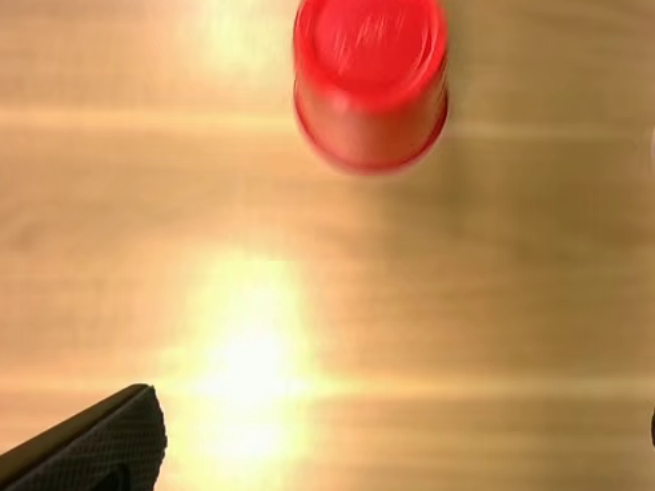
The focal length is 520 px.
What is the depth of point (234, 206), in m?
0.316
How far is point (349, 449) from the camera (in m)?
0.328
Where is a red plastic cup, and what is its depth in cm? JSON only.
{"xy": [370, 25], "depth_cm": 20.6}
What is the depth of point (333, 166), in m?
0.319
